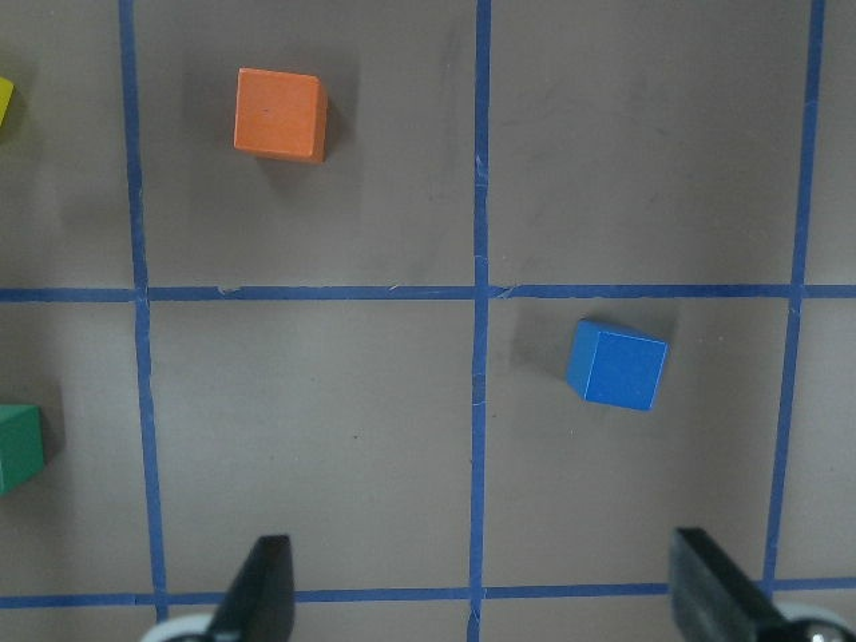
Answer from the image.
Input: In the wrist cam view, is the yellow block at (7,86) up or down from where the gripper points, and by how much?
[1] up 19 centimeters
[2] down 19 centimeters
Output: [1] up 19 centimeters
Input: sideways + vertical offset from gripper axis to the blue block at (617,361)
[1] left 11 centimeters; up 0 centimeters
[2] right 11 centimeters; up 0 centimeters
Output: [2] right 11 centimeters; up 0 centimeters
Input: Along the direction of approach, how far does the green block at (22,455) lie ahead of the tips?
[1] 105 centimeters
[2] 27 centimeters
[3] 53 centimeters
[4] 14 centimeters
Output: [2] 27 centimeters
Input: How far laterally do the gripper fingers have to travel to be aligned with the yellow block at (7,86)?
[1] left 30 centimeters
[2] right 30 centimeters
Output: [1] left 30 centimeters
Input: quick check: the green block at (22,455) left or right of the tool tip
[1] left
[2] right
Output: [1] left
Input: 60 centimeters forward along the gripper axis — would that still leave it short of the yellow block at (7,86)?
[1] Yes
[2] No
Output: [2] No
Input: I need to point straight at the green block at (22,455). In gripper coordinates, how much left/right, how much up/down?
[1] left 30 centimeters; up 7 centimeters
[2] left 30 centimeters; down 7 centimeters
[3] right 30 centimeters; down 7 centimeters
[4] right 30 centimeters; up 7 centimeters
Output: [2] left 30 centimeters; down 7 centimeters
